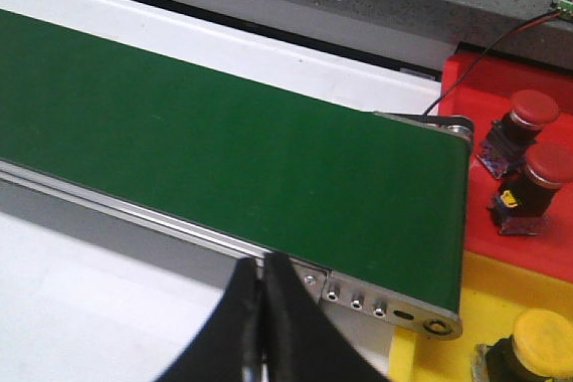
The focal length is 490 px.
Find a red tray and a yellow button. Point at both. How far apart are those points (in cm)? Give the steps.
Red tray: at (553, 246), depth ≈ 40.1 cm
Yellow button: at (548, 344), depth ≈ 26.6 cm
Difference in the image plane ≈ 8.7 cm
Depth difference = 40.1 - 26.6 = 13.5 cm
Distance = sqrt(difference in the image plane^2 + depth difference^2) = sqrt(8.7^2 + 13.5^2) = 16.1 cm
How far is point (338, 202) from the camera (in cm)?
33.1
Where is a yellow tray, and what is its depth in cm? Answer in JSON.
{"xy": [432, 369], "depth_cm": 32.9}
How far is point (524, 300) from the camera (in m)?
0.36
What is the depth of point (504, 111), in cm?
51.5
